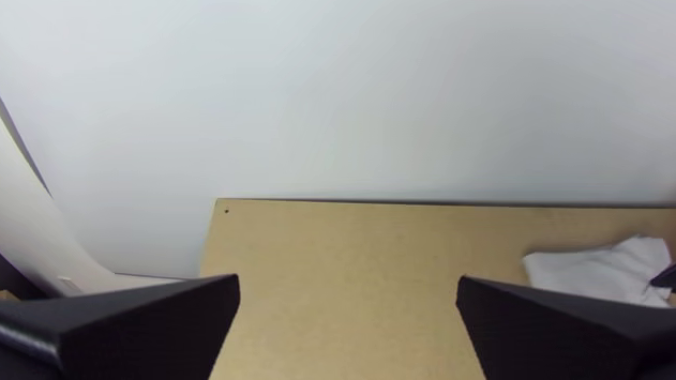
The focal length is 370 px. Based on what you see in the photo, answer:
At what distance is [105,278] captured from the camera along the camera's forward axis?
921mm

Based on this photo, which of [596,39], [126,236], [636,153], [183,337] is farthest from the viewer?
[126,236]

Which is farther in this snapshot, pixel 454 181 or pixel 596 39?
pixel 454 181

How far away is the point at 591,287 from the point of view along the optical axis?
511 mm

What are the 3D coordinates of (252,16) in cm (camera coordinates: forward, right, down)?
(37.8, -9.8, -19.6)

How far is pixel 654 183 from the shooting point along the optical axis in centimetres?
61.4

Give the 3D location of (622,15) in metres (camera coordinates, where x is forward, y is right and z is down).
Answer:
(0.341, 0.376, -0.234)

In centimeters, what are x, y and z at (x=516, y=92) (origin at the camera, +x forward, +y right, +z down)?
(45.9, 24.7, -13.6)

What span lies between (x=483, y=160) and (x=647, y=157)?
0.39m

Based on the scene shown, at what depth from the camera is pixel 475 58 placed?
0.42 metres

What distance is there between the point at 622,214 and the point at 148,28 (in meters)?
0.92

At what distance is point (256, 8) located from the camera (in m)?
0.37

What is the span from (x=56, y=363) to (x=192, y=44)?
0.44 m

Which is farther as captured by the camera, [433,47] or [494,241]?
[494,241]

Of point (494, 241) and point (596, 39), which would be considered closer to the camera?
point (596, 39)

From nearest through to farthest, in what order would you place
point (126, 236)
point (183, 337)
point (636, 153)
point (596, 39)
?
point (183, 337) → point (596, 39) → point (636, 153) → point (126, 236)

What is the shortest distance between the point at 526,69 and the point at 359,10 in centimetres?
23.5

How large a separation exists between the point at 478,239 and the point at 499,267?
61 millimetres

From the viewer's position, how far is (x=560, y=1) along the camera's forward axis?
0.34 metres

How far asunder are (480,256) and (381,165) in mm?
218

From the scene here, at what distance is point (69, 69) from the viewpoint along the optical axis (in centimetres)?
40.3

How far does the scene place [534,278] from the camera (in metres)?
0.53

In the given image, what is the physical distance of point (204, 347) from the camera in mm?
83
